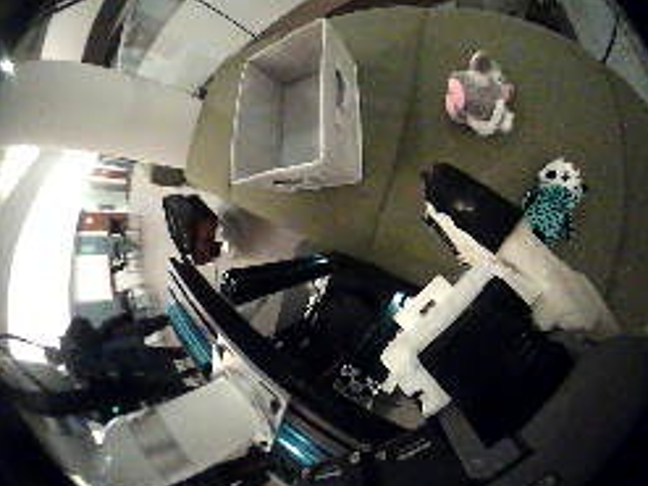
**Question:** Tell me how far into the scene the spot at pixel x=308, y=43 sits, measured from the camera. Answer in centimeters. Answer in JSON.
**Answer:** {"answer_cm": 31.2}

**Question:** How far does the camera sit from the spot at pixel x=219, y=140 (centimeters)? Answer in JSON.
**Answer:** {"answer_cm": 74.5}

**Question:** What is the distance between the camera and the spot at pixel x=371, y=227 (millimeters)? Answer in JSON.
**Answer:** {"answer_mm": 420}

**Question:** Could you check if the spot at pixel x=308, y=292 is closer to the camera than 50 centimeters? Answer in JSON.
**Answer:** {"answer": false}

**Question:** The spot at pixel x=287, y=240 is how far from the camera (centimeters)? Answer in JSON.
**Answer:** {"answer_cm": 115.6}

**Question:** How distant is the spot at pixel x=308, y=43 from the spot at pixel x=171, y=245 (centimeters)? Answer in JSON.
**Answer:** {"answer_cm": 291.2}

